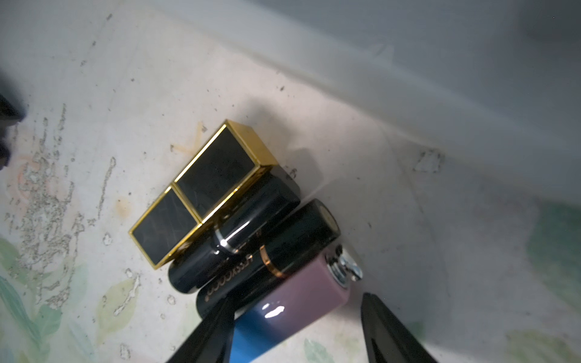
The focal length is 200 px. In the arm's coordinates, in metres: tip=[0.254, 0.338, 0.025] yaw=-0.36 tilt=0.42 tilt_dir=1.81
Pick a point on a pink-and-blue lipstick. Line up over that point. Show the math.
Pink-and-blue lipstick: pixel (298, 299)
Spot straight below the gripper: (294, 304)
Offset right in the picture ≈ 0.003 m
Offset up in the picture ≈ 0.006 m
Picture right, in the arm's axes = (cos(yaw), sin(yaw)) = (cos(-0.36), sin(-0.36)) = (0.936, -0.352)
Picture up, in the arm's axes = (-sin(yaw), cos(yaw)) = (0.352, 0.936)
Move = offset right * picture right + offset up * picture up = 0.003 * (0.936, -0.352) + 0.006 * (0.352, 0.936) = (0.005, 0.005) m
New position = tip + move = (0.254, 0.338) + (0.005, 0.005) = (0.259, 0.343) m
Distance to move = sqrt(0.005^2 + 0.005^2) = 0.007 m
Lined up before the move (within 0.02 m)? 0.007 < 0.02, so yes
